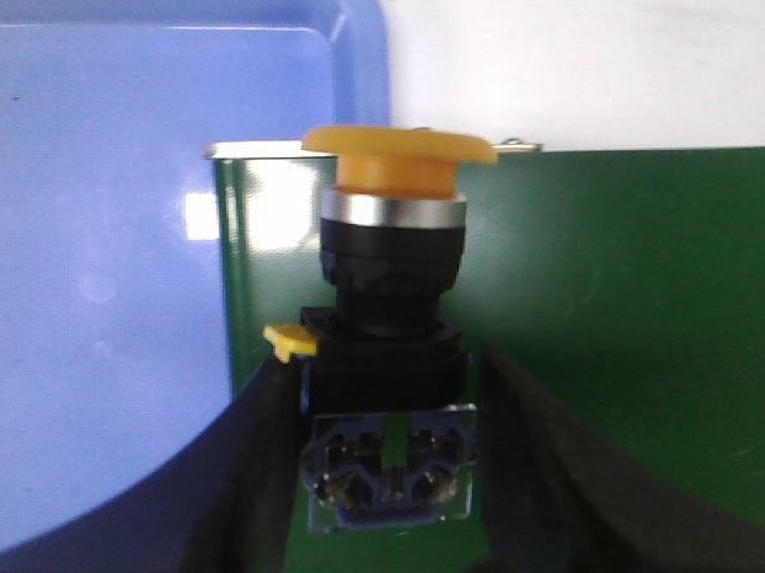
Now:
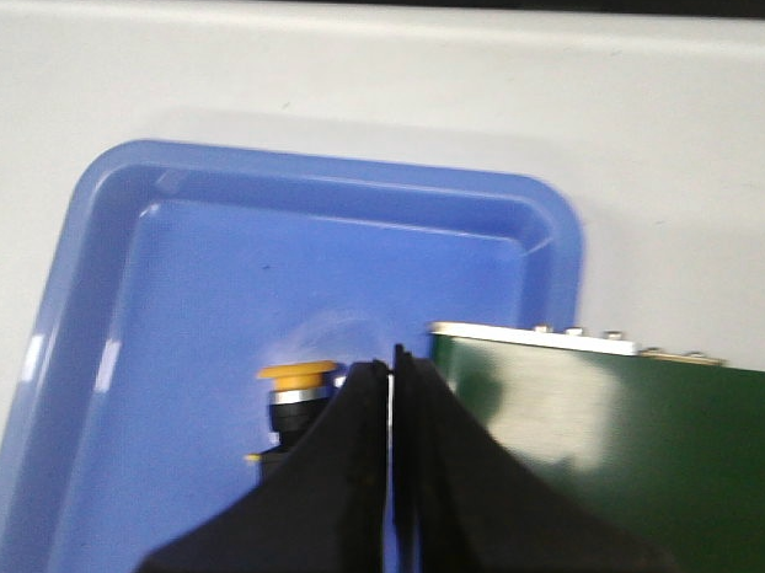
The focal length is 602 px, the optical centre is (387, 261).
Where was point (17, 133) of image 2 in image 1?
out of view
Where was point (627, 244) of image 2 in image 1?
[445, 18]
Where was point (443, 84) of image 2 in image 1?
out of view
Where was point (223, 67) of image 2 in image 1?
out of view
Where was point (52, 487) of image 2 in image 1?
out of view
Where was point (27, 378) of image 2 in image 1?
out of view
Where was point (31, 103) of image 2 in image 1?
out of view
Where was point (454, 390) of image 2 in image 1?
[240, 219]
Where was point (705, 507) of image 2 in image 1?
[512, 298]
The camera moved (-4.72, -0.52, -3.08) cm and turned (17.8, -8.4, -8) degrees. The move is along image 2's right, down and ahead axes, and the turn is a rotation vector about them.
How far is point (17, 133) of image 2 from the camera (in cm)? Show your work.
In image 1: out of view, so can't triangulate
Depth ~ 36.1 cm
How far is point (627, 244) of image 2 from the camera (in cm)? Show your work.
In image 1: (445, 18)
Lens distortion: small
Corrected for the turn = (445, 18) rotated by (-17.8, 8.4, 8) degrees = (549, 229)
Parallax in x = 549 - 627 = -78 px
Pixels from centre = 549 - 387 = 162 px
Depth = (focal length * move right - pixels from centre * move ahead) / parallax = (602 * (-4.72) - 162 * (-3.08)) / (-78) = (-2841.44 - (-498.96)) / (-78) = -2342.48 / (-78) = 30.0 cm
